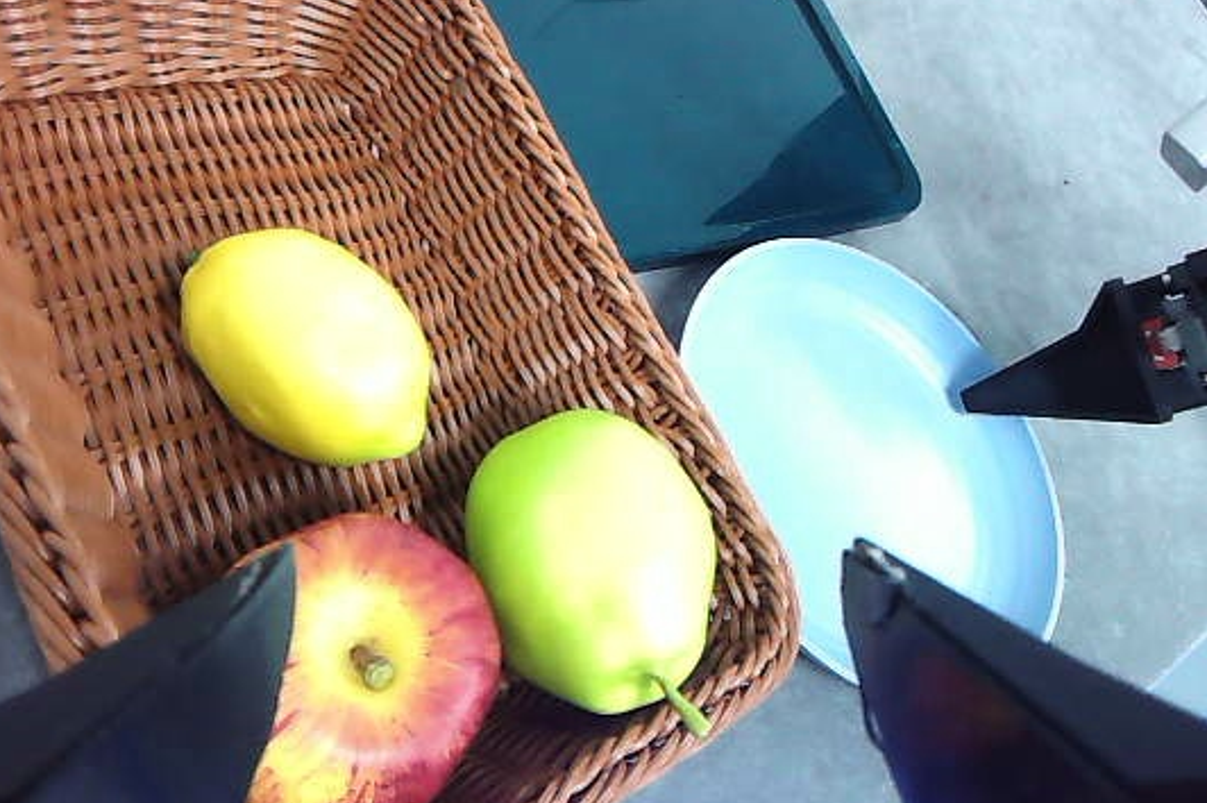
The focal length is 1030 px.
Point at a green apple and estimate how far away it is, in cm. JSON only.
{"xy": [591, 550], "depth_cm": 26.2}
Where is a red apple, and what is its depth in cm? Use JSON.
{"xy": [377, 665], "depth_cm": 23.5}
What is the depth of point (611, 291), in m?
0.330
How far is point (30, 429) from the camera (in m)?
0.230
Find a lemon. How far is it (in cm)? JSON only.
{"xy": [309, 345], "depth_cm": 27.3}
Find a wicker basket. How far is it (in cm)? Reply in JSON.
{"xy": [14, 413], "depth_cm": 22.9}
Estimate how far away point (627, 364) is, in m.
0.329
